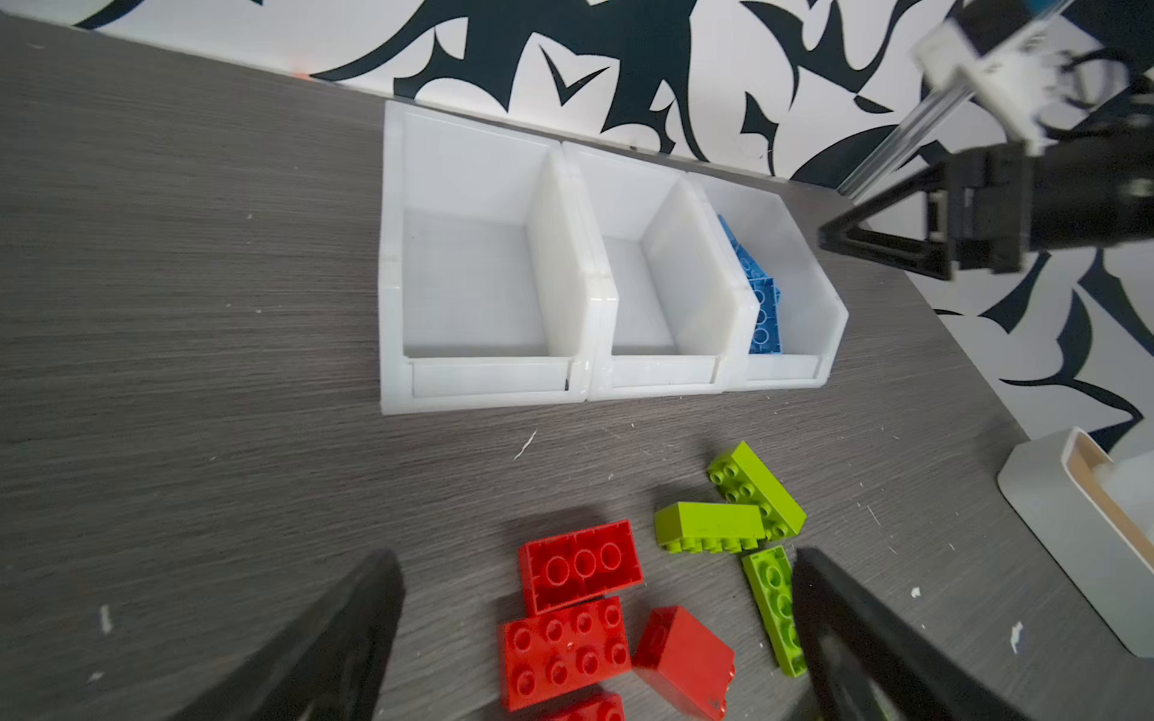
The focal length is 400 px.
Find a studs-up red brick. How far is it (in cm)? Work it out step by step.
Pixel: (562, 649)
Opposite edges: (503, 669), (625, 636)
Size in pixels = √((625 − 503)² + (669 − 636)²) = 126 px
Actual size ≈ 6.3 cm
Depth = focal length × actual size / size in pixels = 400 × 6.3 / 126 = 20.0 cm
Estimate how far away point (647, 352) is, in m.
0.343
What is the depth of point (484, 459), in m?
0.249
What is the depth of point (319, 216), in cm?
29.0
